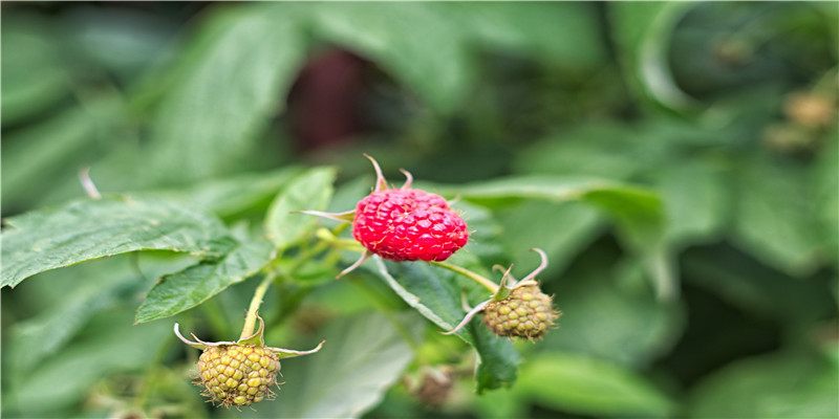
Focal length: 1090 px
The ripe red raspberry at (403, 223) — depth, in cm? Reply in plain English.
Measured from the camera, the ripe red raspberry at (403, 223) is 17.8 cm away.
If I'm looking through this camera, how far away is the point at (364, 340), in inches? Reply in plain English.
The camera is separated from the point at (364, 340) by 8.9 in.
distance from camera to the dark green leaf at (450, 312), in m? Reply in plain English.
The dark green leaf at (450, 312) sits 0.182 m from the camera.
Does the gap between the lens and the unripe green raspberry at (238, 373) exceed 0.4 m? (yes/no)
No.
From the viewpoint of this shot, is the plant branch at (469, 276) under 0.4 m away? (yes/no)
Yes.
